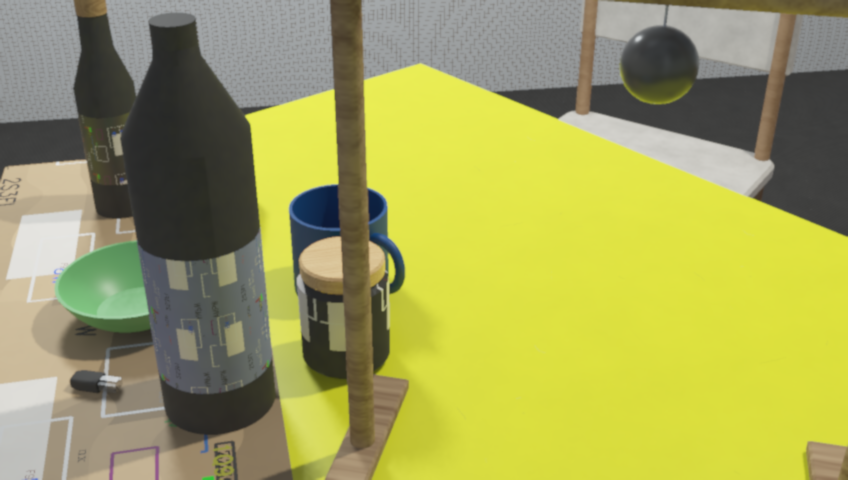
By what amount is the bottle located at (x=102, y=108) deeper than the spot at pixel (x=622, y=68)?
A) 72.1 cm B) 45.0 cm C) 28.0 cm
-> B
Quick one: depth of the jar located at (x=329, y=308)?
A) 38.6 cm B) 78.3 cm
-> B
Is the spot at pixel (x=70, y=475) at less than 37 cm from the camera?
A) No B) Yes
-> A
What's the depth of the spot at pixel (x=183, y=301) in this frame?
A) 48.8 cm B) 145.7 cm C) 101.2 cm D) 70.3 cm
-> D
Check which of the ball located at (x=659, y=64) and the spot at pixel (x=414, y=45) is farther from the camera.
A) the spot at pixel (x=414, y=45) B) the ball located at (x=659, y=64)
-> A
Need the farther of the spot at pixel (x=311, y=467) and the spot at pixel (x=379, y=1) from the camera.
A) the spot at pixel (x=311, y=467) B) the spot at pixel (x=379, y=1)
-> B
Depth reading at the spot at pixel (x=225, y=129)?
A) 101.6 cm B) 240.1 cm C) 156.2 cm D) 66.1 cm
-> D
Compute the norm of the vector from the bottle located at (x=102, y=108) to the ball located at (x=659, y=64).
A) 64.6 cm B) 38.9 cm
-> A
